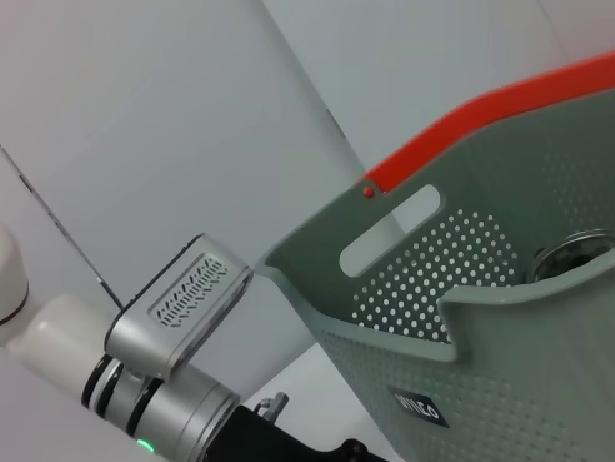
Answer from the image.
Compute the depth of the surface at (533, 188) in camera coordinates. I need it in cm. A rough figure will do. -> 62
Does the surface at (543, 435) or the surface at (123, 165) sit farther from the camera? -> surface at (123, 165)
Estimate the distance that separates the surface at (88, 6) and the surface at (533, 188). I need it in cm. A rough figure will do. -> 51
